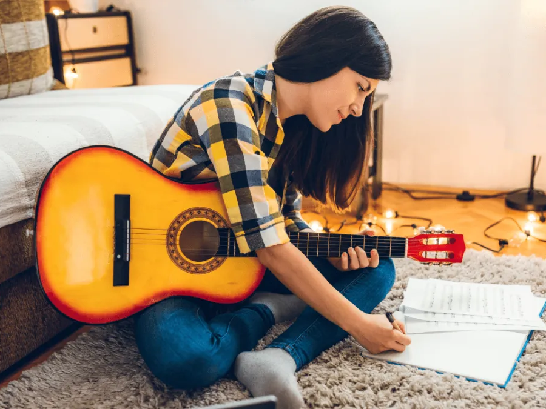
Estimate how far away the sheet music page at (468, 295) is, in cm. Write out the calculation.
Edge pixels: (404, 293), (532, 302)
Real span ≈ 30.5 cm
Span in pixels = sqrt((532 - 404)^2 + (302 - 293)^2) = 128 px
Focal length ≈ 540 px
Distance from the camera = focal length * real span / span in pixels = 540 * 30.5 / 128 = 128.7 cm
